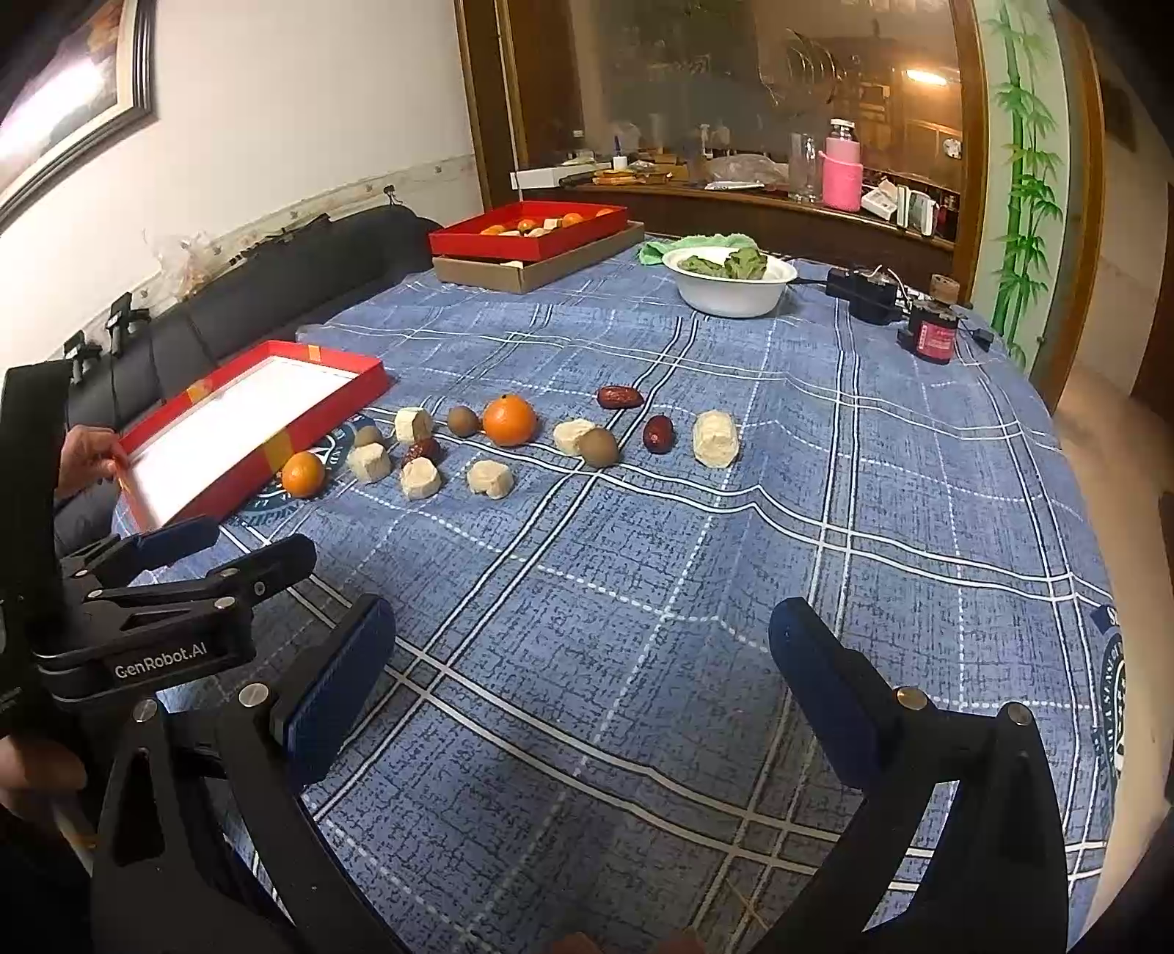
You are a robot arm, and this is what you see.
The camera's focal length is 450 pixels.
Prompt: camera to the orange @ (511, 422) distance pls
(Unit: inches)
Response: Its depth is about 11.3 inches.

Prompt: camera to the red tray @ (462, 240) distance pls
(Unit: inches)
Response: Its depth is about 23.4 inches.

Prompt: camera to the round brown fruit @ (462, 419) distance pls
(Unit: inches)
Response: Its depth is about 12.1 inches.

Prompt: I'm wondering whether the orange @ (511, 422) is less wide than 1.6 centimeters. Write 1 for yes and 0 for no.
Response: 0

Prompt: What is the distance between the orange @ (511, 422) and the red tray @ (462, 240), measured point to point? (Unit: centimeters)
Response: Somewhere around 46.4 centimeters.

